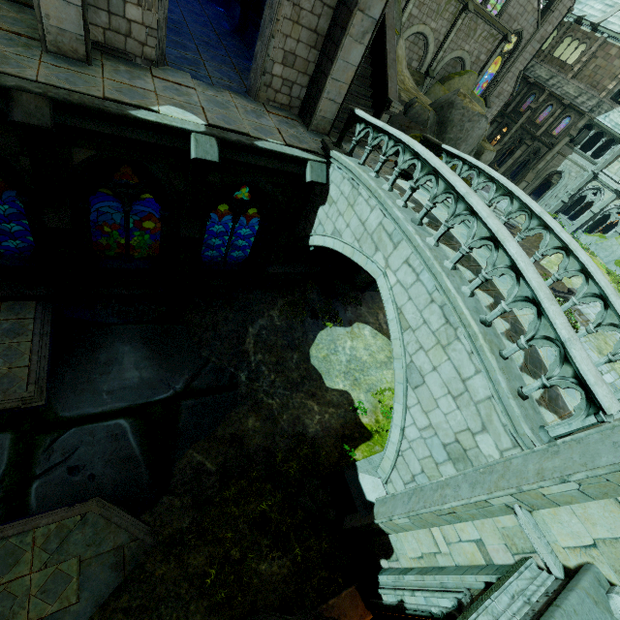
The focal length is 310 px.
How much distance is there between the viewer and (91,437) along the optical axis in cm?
827

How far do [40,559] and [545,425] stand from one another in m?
10.2

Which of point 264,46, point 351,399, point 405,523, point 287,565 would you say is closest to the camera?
point 405,523

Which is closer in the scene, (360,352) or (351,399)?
(351,399)

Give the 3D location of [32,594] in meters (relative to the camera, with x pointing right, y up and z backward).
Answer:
(-5.46, -5.60, -6.10)

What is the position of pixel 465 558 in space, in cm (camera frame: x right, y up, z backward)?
(296, -474, -591)

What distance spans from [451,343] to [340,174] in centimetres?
571

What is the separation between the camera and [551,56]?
3369 cm

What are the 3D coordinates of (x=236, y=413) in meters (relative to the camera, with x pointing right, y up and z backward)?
(-2.40, -3.39, -10.17)

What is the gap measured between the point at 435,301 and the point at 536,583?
183 inches

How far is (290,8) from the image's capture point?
27.3 ft

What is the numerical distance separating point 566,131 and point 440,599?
42.9m

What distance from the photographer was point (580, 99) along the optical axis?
102 ft

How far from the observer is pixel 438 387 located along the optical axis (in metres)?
6.54

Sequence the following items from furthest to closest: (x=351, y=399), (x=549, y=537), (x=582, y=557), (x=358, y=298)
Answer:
(x=358, y=298) → (x=351, y=399) → (x=549, y=537) → (x=582, y=557)

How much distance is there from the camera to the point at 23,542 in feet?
21.2

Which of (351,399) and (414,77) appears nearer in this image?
(351,399)

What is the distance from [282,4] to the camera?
820 cm

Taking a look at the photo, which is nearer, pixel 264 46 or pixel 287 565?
pixel 287 565

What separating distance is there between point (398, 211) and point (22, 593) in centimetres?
1099

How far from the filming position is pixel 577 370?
15.3ft

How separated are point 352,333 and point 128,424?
904 centimetres

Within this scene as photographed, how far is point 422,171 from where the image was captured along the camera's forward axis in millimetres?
6871
